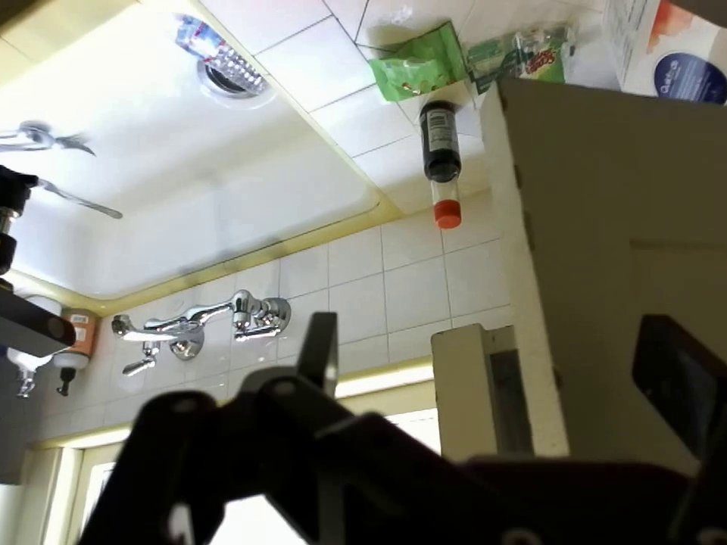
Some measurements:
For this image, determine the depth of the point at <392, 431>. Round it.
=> around 4 inches
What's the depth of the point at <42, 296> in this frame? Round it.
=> around 45 inches
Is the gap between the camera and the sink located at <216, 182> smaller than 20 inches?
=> no
